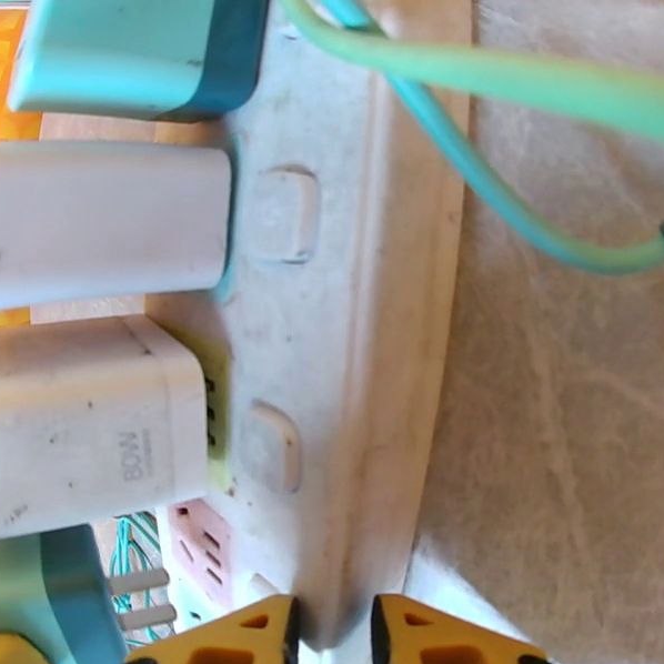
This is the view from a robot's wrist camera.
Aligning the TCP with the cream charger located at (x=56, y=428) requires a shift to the left.
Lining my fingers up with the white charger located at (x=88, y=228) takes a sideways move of 42 millimeters left.
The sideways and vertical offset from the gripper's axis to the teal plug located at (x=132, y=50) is 35 millimeters left and 104 millimeters up.
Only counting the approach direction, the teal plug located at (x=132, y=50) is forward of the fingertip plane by 16 millimeters.
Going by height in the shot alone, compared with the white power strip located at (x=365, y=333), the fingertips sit lower.
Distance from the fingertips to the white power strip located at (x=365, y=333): 57 millimeters.
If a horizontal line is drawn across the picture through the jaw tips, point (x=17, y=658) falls below it.
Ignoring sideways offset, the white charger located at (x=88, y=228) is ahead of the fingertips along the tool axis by 10 millimeters.
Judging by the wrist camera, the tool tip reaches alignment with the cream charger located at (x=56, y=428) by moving up.
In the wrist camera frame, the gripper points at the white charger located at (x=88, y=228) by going up.
